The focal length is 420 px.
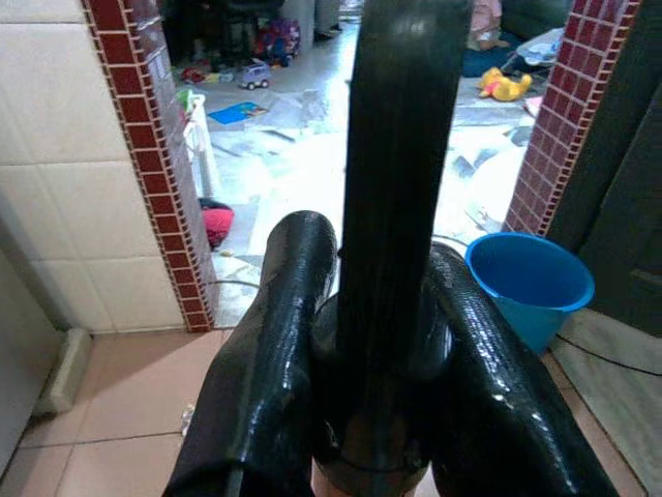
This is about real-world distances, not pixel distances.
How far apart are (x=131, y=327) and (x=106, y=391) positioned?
0.163 meters

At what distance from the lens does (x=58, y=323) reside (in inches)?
38.74

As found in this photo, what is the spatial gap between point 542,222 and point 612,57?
0.375m

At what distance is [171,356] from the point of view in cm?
101.6

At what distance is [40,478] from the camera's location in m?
0.810

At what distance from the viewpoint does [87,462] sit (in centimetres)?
83.5

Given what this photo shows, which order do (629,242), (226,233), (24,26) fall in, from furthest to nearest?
(226,233) > (629,242) > (24,26)

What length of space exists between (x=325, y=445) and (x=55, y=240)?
3.218 feet

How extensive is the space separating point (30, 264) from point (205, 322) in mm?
388

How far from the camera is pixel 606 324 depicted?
1.092m

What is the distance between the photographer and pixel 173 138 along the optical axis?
2.681 ft

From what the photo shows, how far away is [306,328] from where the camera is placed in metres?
0.063

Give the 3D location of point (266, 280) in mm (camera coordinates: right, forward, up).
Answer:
(-14, 86, -7)

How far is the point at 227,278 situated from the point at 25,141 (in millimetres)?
614

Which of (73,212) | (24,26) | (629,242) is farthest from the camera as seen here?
(629,242)

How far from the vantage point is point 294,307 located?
0.212ft

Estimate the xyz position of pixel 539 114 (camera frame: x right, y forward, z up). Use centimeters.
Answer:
(49.4, 102.0, 32.0)

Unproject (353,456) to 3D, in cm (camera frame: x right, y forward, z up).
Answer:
(0.3, 6.9, -3.4)

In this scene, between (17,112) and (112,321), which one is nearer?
(17,112)

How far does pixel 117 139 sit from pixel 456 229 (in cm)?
105.3

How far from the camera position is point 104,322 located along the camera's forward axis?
1.026m

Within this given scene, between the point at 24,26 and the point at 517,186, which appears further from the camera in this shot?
the point at 517,186
